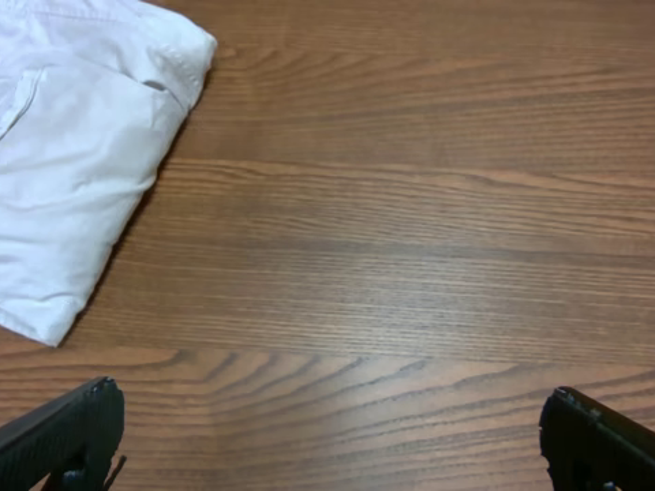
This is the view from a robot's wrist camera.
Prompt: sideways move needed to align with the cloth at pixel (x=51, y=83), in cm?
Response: About 22.3 cm to the left, I think.

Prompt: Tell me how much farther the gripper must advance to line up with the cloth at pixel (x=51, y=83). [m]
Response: The cloth at pixel (x=51, y=83) is 0.294 m ahead.

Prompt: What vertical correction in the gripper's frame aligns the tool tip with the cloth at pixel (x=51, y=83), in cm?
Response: Shift 3.5 cm up.

